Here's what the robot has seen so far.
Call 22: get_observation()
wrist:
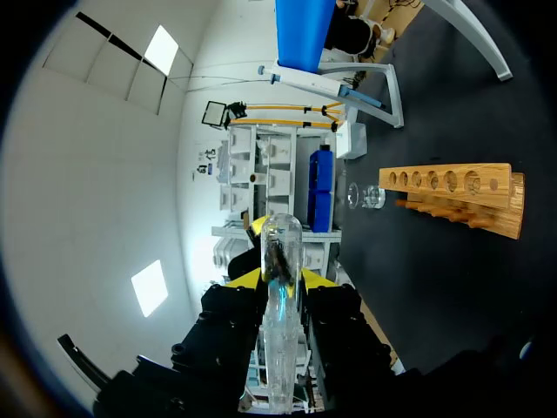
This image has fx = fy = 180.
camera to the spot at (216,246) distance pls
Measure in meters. 2.02 metres
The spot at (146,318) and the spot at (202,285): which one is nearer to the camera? the spot at (146,318)
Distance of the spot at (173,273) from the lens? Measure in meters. 2.30 metres
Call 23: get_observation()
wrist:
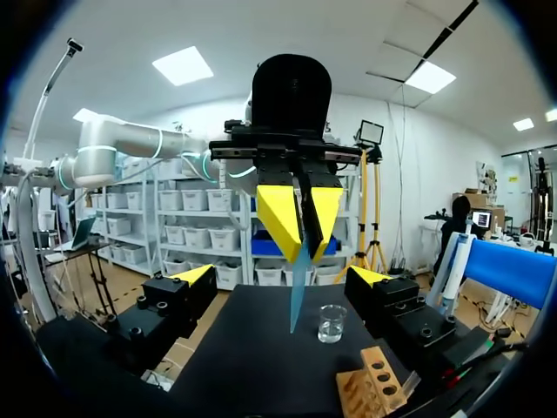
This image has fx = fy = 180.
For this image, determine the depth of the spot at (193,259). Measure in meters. 2.04 metres
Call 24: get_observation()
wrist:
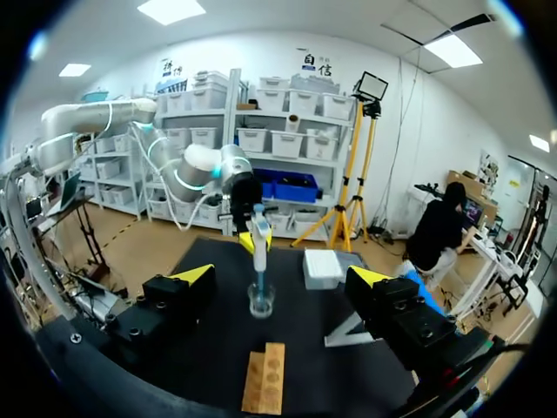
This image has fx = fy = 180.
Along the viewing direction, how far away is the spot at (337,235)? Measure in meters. 2.22 metres
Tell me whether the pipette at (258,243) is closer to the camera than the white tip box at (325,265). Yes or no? yes
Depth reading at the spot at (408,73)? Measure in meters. 1.61 metres
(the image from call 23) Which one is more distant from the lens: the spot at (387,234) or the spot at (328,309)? the spot at (387,234)
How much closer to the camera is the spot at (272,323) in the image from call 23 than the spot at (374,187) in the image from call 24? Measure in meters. 1.85 metres
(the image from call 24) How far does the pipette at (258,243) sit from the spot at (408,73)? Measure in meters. 2.89 metres
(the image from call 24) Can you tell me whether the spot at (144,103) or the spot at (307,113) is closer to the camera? the spot at (144,103)
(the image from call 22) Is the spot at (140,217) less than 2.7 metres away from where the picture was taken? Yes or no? yes
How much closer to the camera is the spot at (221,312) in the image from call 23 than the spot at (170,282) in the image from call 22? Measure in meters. 1.75 metres
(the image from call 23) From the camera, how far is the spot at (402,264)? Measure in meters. 2.17 metres
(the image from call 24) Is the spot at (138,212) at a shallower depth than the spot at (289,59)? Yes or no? no
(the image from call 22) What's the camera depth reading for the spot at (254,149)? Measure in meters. 1.83 metres
